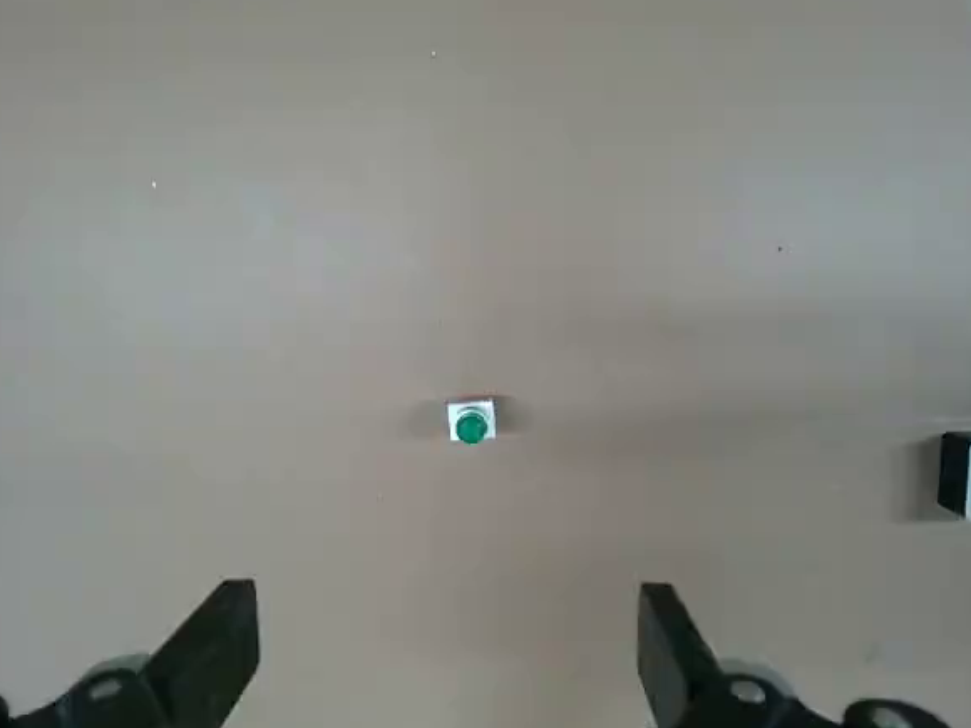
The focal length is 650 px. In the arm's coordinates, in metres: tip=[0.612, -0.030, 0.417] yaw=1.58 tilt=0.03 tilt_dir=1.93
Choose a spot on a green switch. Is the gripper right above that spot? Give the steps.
Green switch: pixel (469, 424)
Where the gripper would land: (472, 385)
Offset right in the image ≈ -0.002 m
Offset up in the image ≈ -0.021 m
Image right, in the arm's axes = (cos(yaw), sin(yaw)) = (cos(1.58), sin(1.58)) = (-0.009, 1.000)
Image up, in the arm's axes = (-sin(yaw), cos(yaw)) = (-1.000, -0.009)
Move = offset right × image right + offset up × image up = -0.002 × (-0.009, 1.000) + (-0.021) × (-1.000, -0.009) = (0.021, -0.002) m
New position = tip + move = (0.612, -0.030) + (0.021, -0.002) = (0.633, -0.032) m
Distance to move = √(0.021² + (-0.002)²) = 0.021 m
Lined up (within 0.02 m)? 0.021 ≥ 0.02, so no
